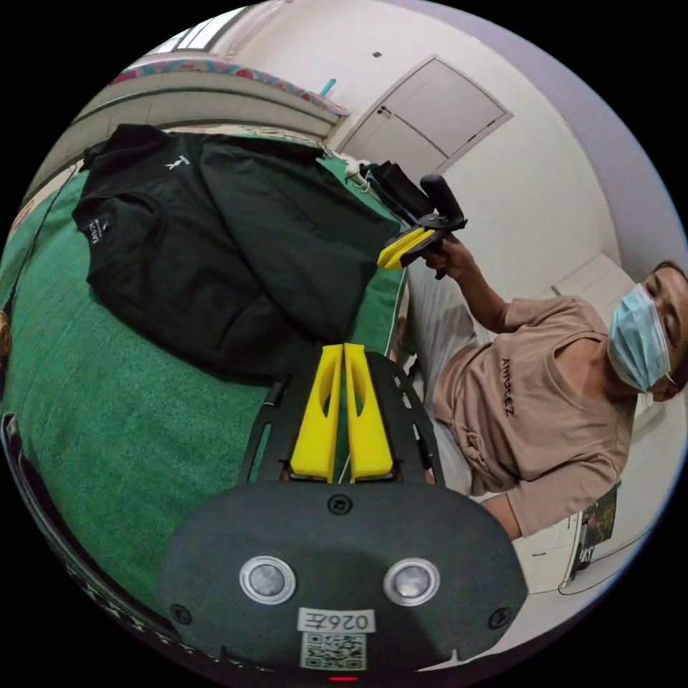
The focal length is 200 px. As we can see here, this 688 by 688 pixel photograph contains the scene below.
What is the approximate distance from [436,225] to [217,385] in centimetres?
41.9

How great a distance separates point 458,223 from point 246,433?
0.46 m

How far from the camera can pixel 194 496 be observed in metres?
0.13

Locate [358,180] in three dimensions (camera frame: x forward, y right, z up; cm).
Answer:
(79.5, 5.8, 84.7)

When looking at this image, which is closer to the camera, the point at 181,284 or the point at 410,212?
the point at 181,284

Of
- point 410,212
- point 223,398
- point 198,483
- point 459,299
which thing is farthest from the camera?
point 410,212

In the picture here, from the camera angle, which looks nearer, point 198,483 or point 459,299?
point 198,483

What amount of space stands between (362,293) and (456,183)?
2868 millimetres

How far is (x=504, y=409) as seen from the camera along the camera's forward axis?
333mm

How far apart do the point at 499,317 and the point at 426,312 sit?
22.9cm

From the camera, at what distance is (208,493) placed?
145 mm

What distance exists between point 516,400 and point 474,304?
252 mm

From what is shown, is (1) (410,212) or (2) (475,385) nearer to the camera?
(2) (475,385)

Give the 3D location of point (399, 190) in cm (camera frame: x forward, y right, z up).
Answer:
(81.8, 26.8, 81.5)

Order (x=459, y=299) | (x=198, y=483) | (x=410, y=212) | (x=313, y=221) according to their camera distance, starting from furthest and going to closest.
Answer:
1. (x=410, y=212)
2. (x=459, y=299)
3. (x=313, y=221)
4. (x=198, y=483)

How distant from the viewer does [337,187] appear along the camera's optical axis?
1.874 feet

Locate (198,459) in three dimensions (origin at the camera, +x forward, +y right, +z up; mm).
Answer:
(155, -153, -111)

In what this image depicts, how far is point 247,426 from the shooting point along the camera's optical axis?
202 millimetres

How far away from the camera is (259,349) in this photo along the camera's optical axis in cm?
23.1

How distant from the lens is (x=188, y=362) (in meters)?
0.18

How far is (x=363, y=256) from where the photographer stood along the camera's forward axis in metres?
0.45

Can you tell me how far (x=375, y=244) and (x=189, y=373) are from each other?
554 mm

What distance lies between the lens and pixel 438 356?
601 millimetres
